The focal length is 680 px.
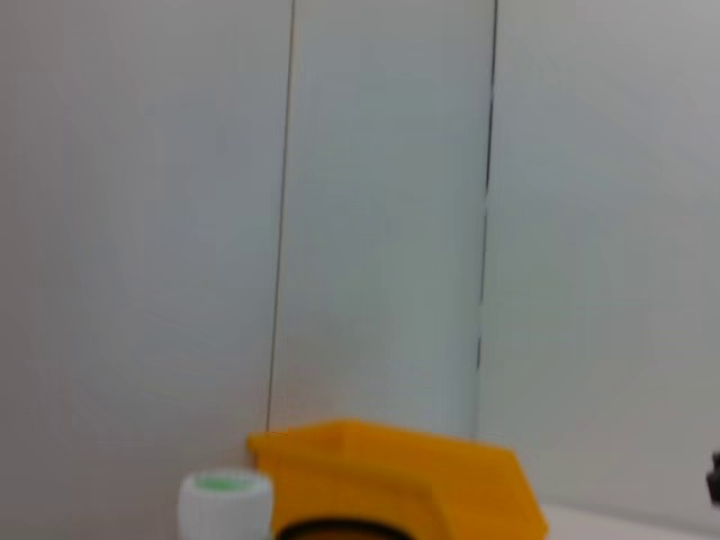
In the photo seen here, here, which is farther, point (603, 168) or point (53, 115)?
point (603, 168)

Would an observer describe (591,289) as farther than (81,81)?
Yes

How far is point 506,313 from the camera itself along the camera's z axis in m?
0.875

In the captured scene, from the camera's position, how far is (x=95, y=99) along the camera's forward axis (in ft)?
1.497

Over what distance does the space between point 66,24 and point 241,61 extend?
0.491 feet

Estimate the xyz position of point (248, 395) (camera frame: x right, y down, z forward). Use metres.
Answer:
(-0.087, 0.102, 0.570)

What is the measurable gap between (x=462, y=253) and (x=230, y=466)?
42.2 centimetres

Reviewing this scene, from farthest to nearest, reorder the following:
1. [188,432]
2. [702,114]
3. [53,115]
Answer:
[702,114], [188,432], [53,115]

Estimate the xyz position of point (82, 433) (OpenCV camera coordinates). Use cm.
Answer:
(-17.7, 10.6, 45.3)

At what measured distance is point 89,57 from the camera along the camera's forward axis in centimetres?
45.3

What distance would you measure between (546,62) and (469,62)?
0.328ft

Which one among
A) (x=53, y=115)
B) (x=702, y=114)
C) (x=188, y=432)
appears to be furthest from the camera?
(x=702, y=114)

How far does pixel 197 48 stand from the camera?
1.715 feet

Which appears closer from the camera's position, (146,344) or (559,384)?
(146,344)

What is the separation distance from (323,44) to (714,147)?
444 mm

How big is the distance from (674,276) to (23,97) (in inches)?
26.20

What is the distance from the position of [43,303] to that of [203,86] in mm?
204

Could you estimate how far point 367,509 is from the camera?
501mm

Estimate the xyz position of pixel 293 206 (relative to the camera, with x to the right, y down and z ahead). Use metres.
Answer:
(-0.053, -0.059, 0.609)

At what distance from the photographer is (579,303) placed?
0.825 metres

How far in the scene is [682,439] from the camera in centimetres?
75.0

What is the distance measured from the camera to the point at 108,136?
0.464m

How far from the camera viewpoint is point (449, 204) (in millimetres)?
828
